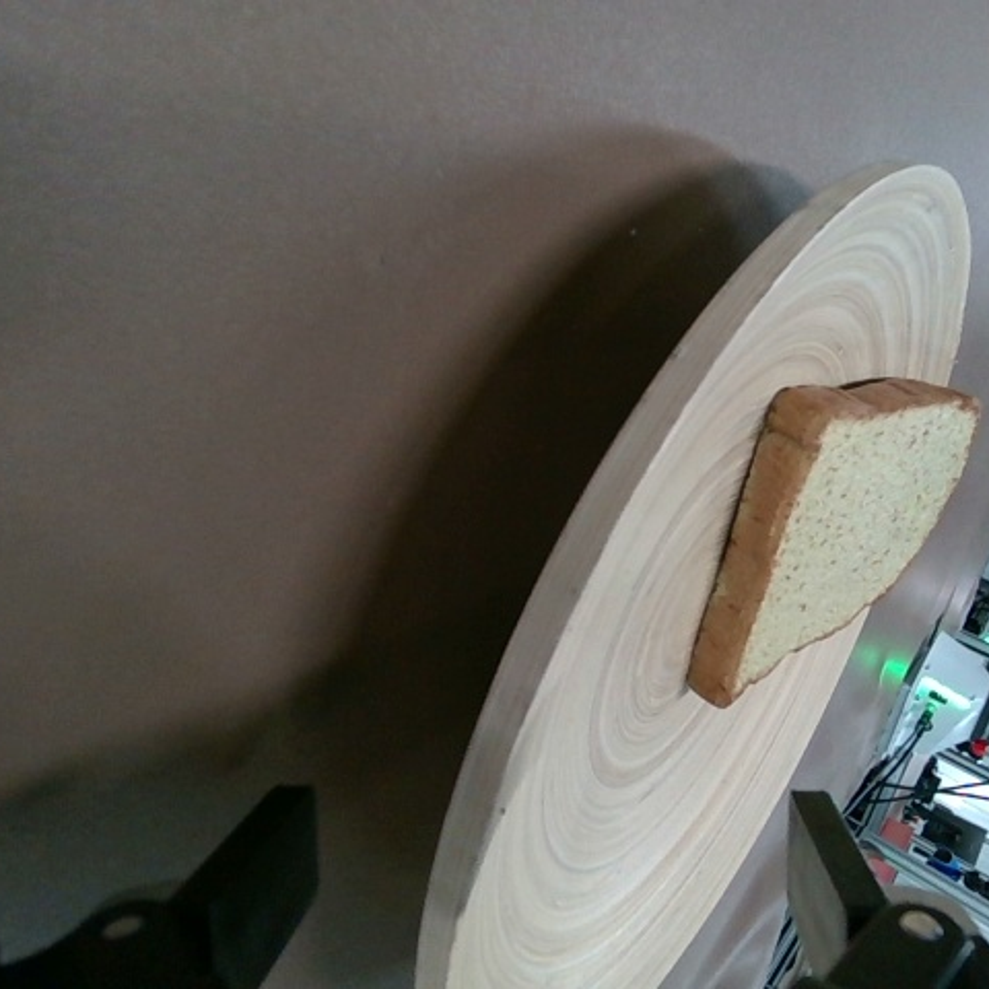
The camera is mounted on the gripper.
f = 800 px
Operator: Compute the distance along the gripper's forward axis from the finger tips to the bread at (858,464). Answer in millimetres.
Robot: 110 mm.
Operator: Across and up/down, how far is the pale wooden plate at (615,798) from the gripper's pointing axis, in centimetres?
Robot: Right 1.3 cm, down 4.4 cm.
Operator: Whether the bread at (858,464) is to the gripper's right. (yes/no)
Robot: Yes.
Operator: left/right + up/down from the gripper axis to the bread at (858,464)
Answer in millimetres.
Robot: Right 95 mm, up 66 mm.
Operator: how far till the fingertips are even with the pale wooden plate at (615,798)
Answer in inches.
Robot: 3.8 in.
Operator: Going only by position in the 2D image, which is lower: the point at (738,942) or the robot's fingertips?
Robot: The point at (738,942).
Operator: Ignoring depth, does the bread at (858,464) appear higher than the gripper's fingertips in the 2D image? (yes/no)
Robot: Yes.
